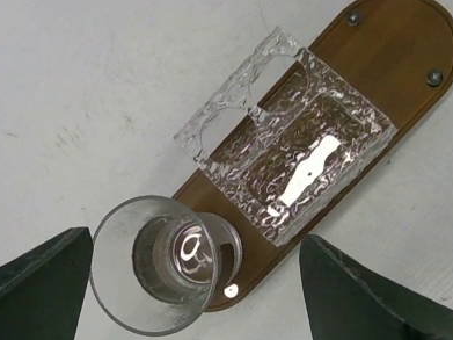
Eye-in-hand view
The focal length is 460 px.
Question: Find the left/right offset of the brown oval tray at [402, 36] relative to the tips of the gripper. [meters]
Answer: For the brown oval tray at [402, 36]: 0.148m right.

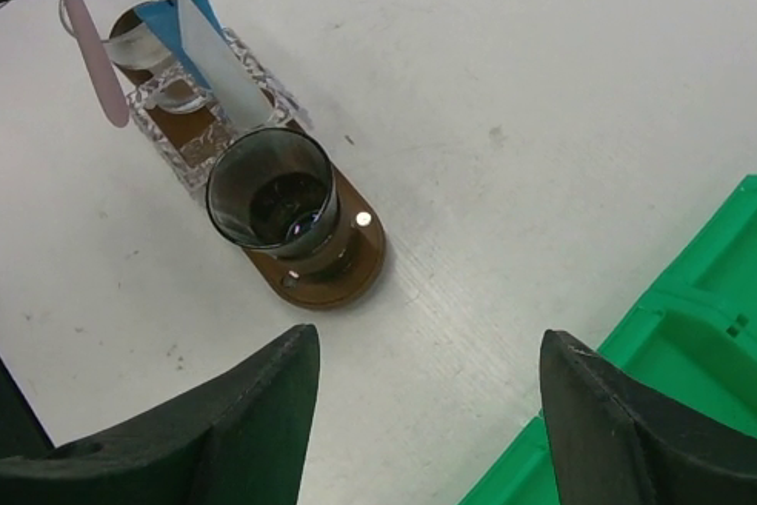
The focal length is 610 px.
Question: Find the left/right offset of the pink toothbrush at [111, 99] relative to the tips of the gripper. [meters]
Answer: For the pink toothbrush at [111, 99]: 0.187m left.

